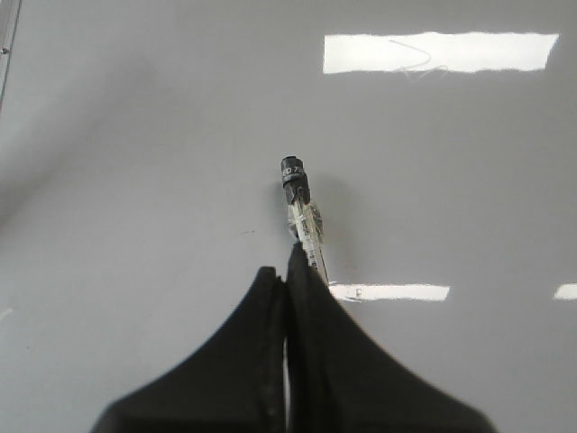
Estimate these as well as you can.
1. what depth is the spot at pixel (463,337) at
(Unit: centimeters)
approximately 36.2 cm
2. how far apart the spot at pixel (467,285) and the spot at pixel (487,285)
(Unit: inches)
approximately 0.7 in
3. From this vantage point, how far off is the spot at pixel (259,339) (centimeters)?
approximately 7.8 cm
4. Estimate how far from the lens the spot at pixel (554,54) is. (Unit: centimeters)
approximately 44.6 cm
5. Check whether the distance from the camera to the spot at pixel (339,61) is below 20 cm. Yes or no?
no
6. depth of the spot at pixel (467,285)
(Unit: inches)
approximately 14.8 in
